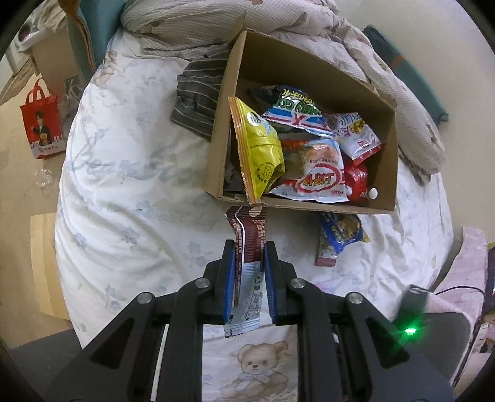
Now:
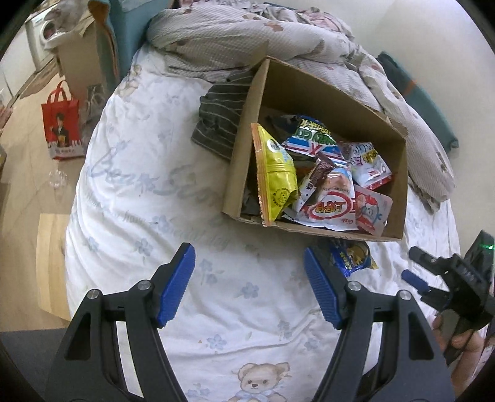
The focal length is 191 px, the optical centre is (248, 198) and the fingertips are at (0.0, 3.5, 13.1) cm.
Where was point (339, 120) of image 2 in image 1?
[324, 90]
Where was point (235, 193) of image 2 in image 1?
[216, 172]
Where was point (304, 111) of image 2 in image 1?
[286, 81]
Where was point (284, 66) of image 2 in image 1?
[263, 36]
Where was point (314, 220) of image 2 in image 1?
[302, 193]
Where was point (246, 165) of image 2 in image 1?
[226, 142]
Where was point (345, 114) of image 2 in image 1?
[330, 84]
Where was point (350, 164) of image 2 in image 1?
[337, 134]
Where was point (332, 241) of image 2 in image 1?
[322, 214]
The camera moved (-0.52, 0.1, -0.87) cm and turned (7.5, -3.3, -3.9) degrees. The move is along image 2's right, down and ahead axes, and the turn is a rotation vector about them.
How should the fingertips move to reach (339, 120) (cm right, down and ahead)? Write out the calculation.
Same point in image 1: (324, 90)
Lens distortion: too large to triangulate
Depth by eye: about 26.7 cm
Right of the camera: about 14.9 cm
Down from the camera: about -12.8 cm
Offset = (right, down, depth) - fingertips = (14.9, -12.8, 26.7) - (0.0, 3.5, 13.1) = (14.9, -16.3, 13.6) cm
Between the fingers? no
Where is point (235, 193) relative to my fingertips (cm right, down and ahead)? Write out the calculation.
Same point in image 1: (216, 172)
Lens distortion: small
Without the rotation = (216, 172) rotated by (-7.5, 3.3, 3.9) degrees = (228, 196)
Shift in x = 228 - 235 = -7 px, too small to triangulate
Depth by eye: about 17.9 cm
Right of the camera = (x - centre x) * depth / focal length = (235 - 248) * 17.9 / 191 = -1.2 cm
Down from the camera = (y - centre y) * depth / focal length = (193 - 198) * 17.9 / 191 = -0.5 cm
Offset = (right, down, depth) - fingertips = (-1.2, -0.5, 17.9) - (0.0, 3.5, 13.1) = (-1.2, -4.0, 4.8) cm
Between the fingers? no
